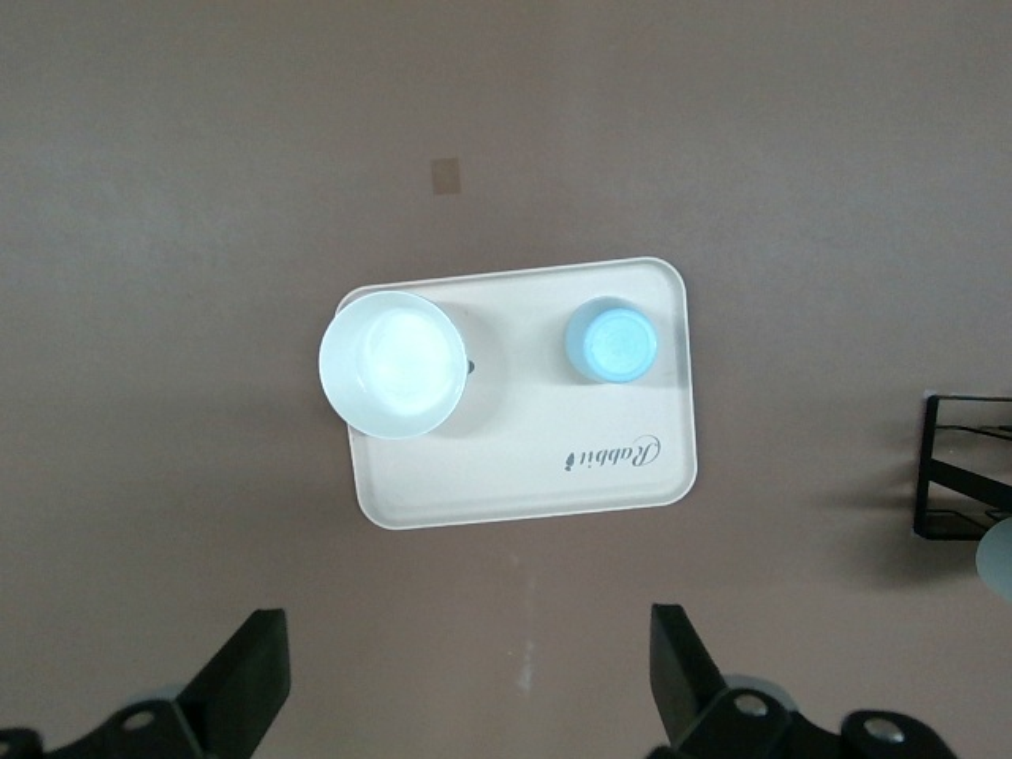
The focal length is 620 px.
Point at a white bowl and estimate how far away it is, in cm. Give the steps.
Location: (391, 348)
Edges: (320, 365), (467, 365)
Size in the image = 467 - 320 = 147 px
Real size ≈ 11.7 cm
Distance from the camera = focal length * real size / size in the image = 620 * 11.7 / 147 = 49.3 cm
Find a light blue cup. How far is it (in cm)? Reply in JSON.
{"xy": [609, 339], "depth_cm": 45.5}
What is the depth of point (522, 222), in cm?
52.9
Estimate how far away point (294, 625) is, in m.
0.579
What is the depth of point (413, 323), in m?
0.520
